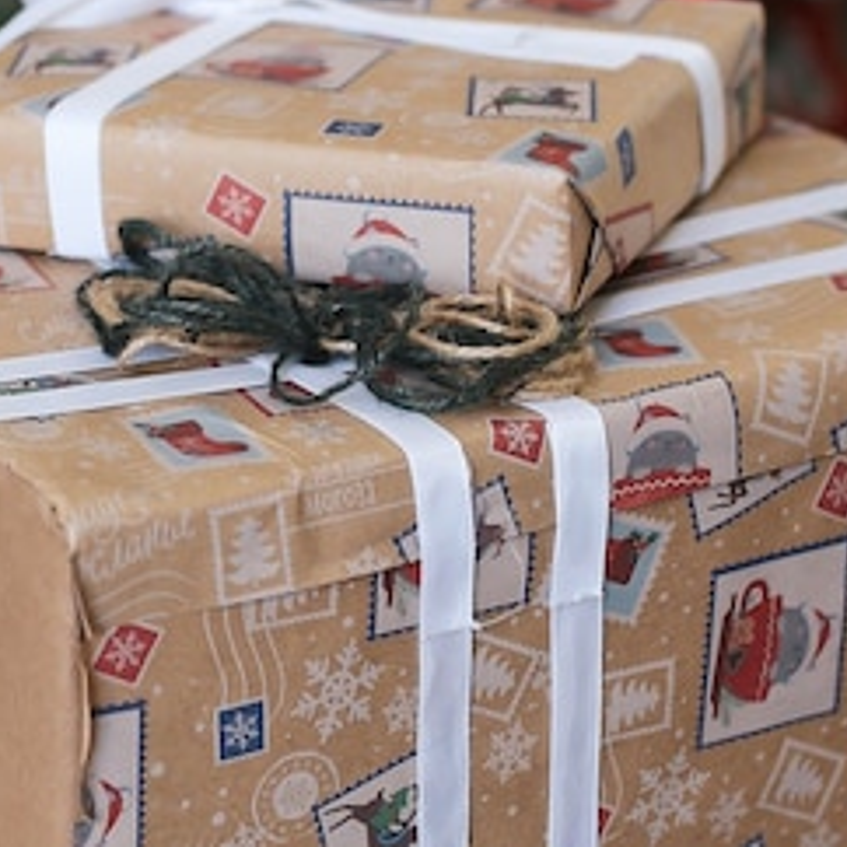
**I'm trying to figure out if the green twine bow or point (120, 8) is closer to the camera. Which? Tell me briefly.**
The green twine bow.

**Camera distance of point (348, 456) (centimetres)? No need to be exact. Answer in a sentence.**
The depth is 99 cm.

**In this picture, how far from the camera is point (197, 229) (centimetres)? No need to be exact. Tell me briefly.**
Approximately 109 cm.

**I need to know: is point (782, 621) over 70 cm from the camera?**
yes

